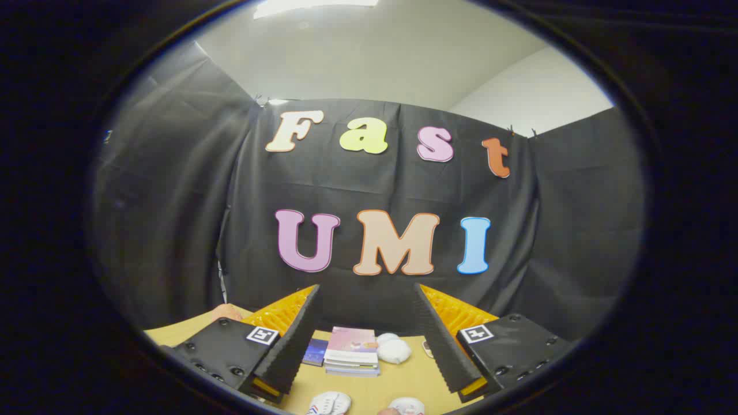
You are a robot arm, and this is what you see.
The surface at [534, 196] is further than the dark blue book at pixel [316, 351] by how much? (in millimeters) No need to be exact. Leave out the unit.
328

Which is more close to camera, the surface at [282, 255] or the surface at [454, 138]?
surface at [282, 255]

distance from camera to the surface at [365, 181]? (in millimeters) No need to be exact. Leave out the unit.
846

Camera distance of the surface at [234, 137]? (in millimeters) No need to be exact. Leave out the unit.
781

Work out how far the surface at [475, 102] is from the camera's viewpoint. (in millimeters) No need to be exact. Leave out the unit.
1223

